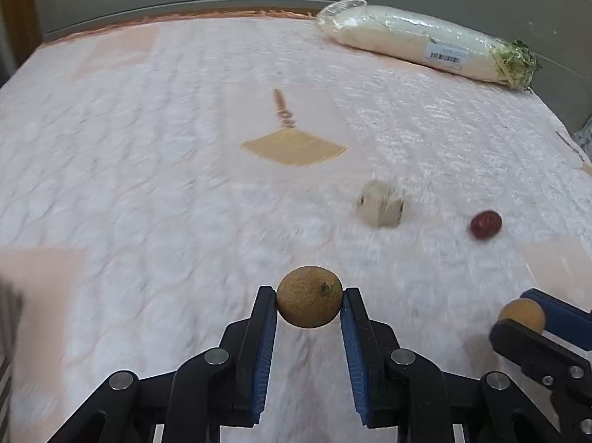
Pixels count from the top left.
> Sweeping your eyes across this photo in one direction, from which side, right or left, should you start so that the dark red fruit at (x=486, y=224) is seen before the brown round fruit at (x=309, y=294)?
Right
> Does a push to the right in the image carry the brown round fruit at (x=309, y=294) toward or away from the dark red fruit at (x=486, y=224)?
Toward
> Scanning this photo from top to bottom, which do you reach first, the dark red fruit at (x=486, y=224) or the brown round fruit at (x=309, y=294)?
The dark red fruit
